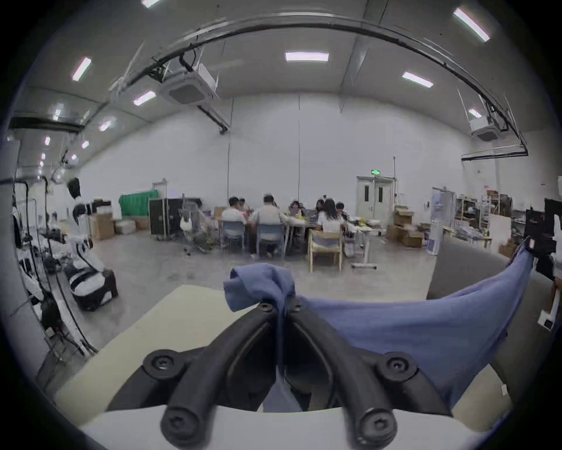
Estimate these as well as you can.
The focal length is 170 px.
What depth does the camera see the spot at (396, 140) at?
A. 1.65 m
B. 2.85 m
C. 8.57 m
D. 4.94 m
D.
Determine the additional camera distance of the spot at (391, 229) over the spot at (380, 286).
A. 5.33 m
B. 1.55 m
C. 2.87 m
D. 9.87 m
C.
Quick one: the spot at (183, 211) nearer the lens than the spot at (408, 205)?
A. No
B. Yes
B.
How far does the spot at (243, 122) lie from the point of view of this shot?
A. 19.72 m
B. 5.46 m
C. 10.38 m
B.
